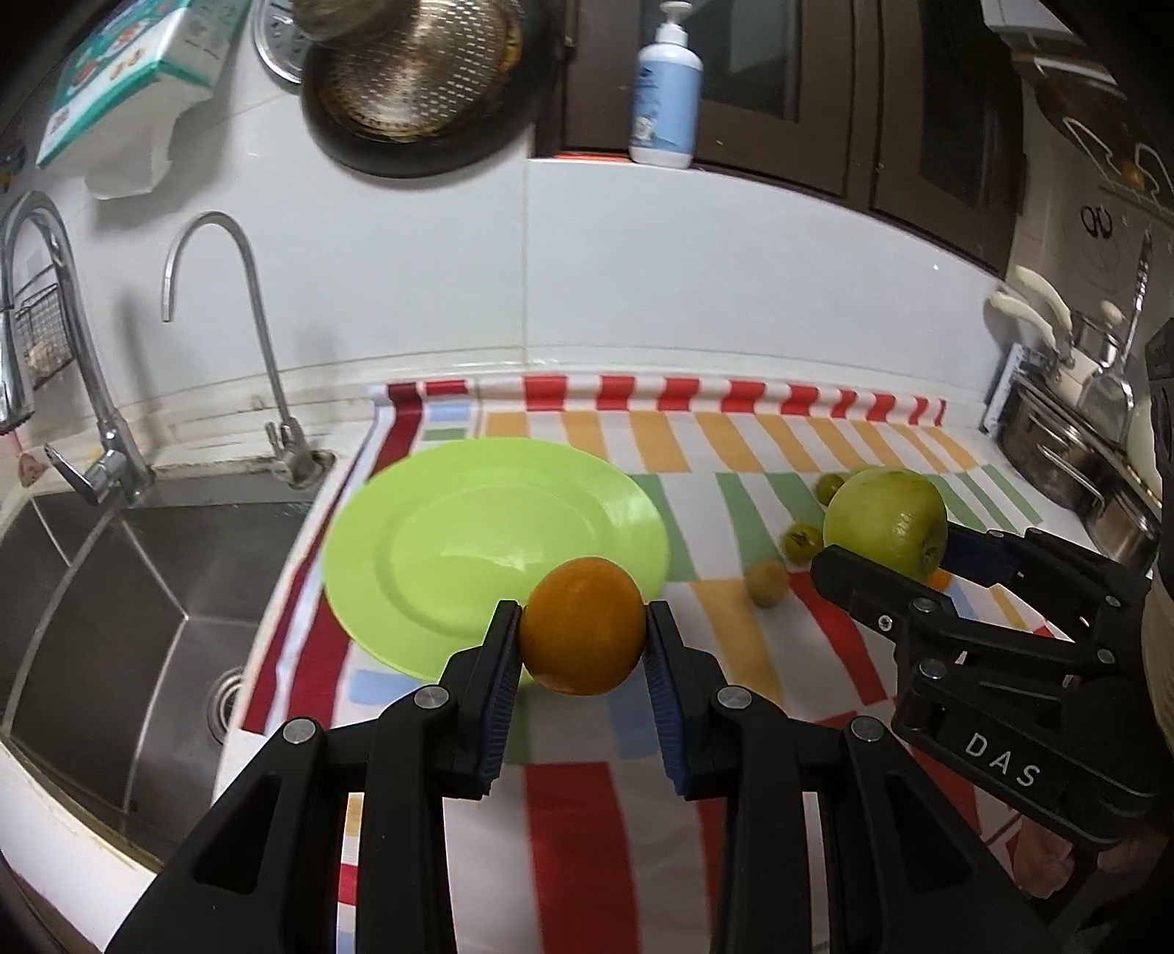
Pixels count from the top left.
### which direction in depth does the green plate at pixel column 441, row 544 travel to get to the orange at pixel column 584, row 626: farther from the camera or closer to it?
closer

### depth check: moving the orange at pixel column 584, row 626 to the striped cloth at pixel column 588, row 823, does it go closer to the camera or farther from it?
farther

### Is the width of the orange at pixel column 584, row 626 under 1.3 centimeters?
No

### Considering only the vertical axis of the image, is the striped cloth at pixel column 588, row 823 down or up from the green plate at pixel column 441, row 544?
down

